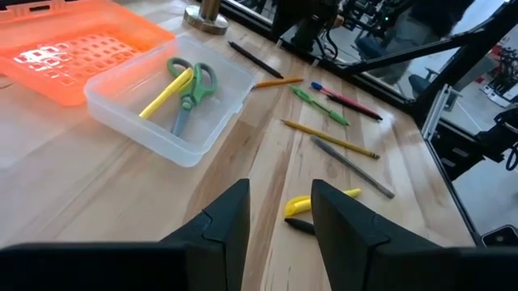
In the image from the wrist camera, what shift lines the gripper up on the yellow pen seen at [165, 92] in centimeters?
Left by 12.6 centimeters; up by 1.0 centimeters
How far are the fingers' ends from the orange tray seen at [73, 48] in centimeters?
36.3 centimeters
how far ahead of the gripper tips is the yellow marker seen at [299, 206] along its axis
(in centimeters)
15.4 centimeters
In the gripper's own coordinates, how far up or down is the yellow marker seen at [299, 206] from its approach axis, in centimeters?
Down by 10.5 centimeters
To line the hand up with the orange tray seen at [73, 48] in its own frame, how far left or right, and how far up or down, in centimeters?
Left by 25.0 centimeters; up by 6.1 centimeters
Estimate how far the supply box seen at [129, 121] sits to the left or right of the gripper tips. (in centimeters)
Left by 13.4 centimeters
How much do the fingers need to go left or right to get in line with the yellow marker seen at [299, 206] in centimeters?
Right by 3.3 centimeters
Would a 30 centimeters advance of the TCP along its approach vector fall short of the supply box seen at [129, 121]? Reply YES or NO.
NO
